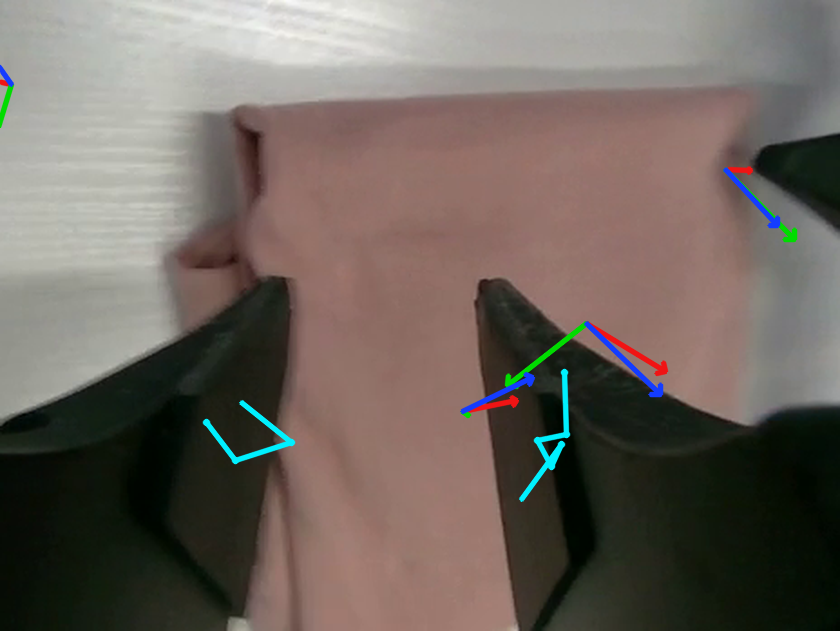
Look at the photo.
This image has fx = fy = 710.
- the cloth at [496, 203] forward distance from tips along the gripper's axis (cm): 9
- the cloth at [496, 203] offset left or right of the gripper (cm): right by 4
